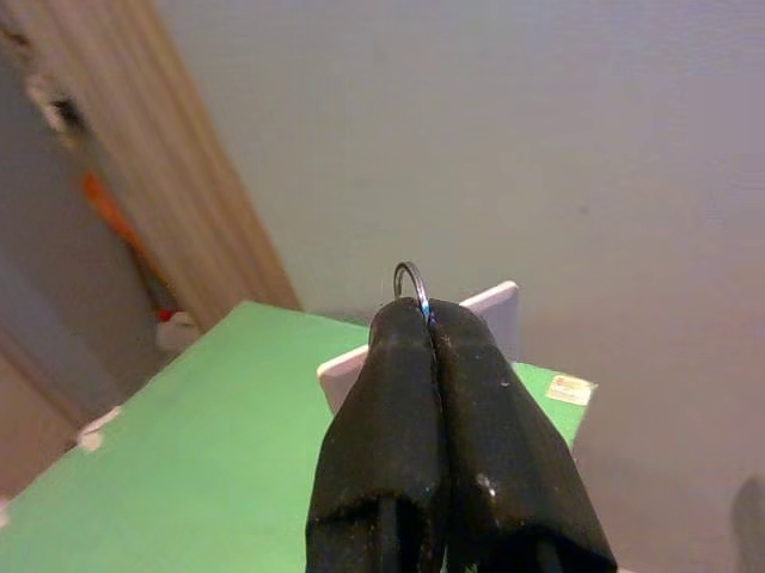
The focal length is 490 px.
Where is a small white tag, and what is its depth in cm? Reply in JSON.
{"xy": [567, 388], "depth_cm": 41.0}
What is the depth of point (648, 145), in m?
0.336
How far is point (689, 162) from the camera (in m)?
0.333
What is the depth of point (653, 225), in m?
0.371
